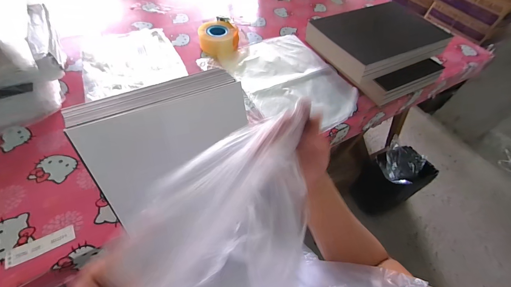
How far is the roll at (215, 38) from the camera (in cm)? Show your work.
Edge pixels: (199, 40), (239, 40)
Actual size ≈ 13.6 cm
Size in the image = 239 − 199 = 40 px
Focal length ≈ 240 px
Distance = focal length × actual size ÷ size in the image = 240 × 13.6 ÷ 40 = 81.6 cm
